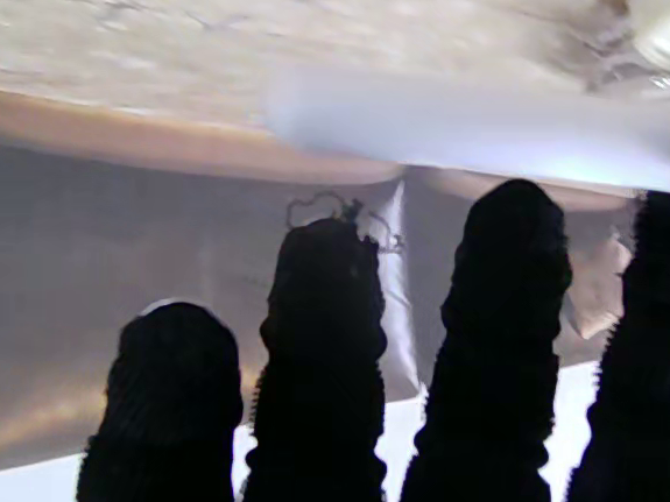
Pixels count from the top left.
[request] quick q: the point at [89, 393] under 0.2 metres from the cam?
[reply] No.
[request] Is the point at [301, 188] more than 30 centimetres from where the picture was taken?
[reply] Yes.
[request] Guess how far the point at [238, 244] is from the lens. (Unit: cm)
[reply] 50.3 centimetres.
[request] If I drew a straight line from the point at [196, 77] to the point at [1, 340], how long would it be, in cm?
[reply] 19.8 centimetres.
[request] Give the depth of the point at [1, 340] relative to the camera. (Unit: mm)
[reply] 397 millimetres.
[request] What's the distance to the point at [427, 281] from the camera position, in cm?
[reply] 62.4 centimetres.
